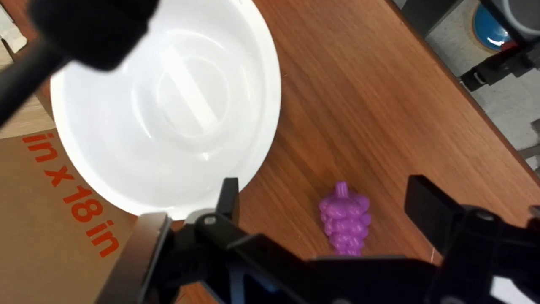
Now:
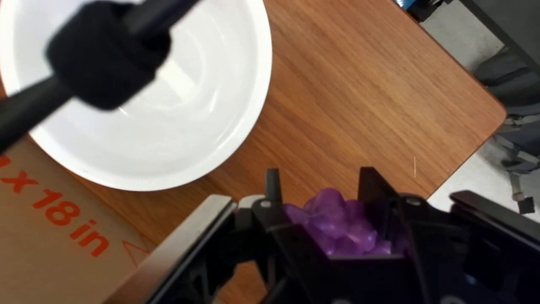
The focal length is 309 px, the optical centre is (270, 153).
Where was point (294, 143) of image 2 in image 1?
[302, 196]
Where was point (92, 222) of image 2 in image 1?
[110, 222]
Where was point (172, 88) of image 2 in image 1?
[197, 118]
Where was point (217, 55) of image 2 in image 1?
[242, 95]
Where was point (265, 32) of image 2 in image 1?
[276, 94]
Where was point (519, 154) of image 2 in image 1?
out of view
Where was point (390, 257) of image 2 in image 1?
on the gripper
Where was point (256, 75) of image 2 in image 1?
[261, 134]
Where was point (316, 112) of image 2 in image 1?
[330, 170]
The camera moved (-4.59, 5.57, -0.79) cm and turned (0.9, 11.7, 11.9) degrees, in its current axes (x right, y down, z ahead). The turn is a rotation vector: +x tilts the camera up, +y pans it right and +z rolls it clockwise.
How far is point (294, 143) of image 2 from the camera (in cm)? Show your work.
In image 1: (302, 196)
Lens distortion: small
Without the rotation = (302, 196) rotated by (-0.9, -11.7, -11.9) degrees = (248, 200)
Shift in y = 200 - 143 = 57 px
Pixels from centre = 200 - 153 = 47 px
Depth = (focal length * move down - pixels from centre * move ahead) / shift = (309 * 5.57 - 47 * (-0.79)) / 57 = (1721.13 - (-37.13)) / 57 = 1758.26 / 57 = 30.8 cm
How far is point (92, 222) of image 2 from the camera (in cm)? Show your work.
In image 1: (110, 222)
Lens distortion: small
Without the rotation = (110, 222) rotated by (-0.9, -11.7, -11.9) degrees = (41, 280)
Shift in y = 280 - 222 = 58 px
Pixels from centre = 280 - 153 = 127 px
Depth = (focal length * move down - pixels from centre * move ahead) / shift = (309 * 5.57 - 127 * (-0.79)) / 58 = (1721.13 - (-100.33)) / 58 = 1821.46 / 58 = 31.4 cm
